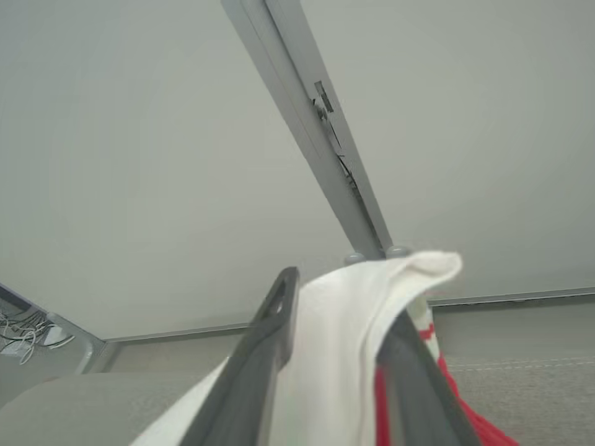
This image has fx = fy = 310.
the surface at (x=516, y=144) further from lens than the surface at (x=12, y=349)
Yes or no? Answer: No.
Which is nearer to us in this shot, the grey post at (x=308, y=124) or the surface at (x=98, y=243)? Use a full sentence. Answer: Of the grey post at (x=308, y=124) and the surface at (x=98, y=243), the lower depth value goes to the grey post at (x=308, y=124).
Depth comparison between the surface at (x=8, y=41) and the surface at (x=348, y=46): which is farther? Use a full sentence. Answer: Of the surface at (x=8, y=41) and the surface at (x=348, y=46), the one farther from the camera is the surface at (x=8, y=41).
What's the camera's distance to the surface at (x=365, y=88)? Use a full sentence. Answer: The surface at (x=365, y=88) has a depth from the camera of 13.2in.
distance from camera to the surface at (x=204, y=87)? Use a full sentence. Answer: From the lens, the surface at (x=204, y=87) is about 14.9in away.
